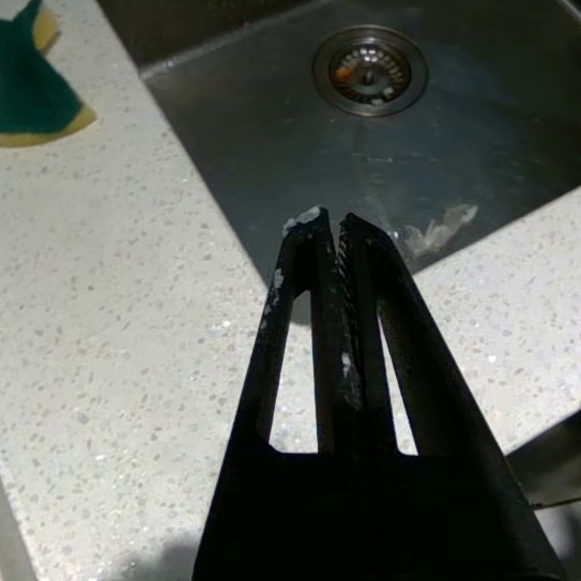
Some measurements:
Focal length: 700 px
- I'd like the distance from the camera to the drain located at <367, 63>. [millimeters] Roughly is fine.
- The drain located at <367, 63> sits about 703 millimeters away.
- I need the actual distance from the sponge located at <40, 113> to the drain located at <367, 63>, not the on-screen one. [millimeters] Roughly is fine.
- The distance is about 401 millimeters.
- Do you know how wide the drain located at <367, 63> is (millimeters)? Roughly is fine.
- My estimate is 114 millimeters.
